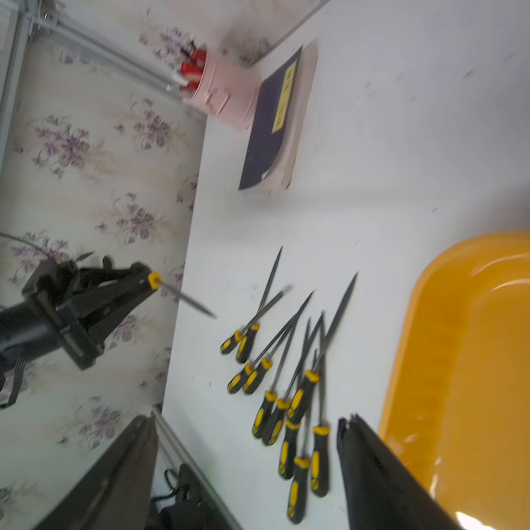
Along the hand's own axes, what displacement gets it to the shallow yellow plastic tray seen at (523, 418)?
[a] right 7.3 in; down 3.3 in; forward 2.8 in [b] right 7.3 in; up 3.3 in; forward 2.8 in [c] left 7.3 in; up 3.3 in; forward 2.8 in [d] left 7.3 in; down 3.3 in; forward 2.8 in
[a] right 7.3 in; down 3.3 in; forward 2.8 in

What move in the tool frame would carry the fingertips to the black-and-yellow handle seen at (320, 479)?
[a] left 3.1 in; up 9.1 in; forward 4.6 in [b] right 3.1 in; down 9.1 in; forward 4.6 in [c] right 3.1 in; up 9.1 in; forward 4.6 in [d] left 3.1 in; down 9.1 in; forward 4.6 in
[b] right 3.1 in; down 9.1 in; forward 4.6 in

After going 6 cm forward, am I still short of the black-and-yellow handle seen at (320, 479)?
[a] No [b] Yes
[b] Yes

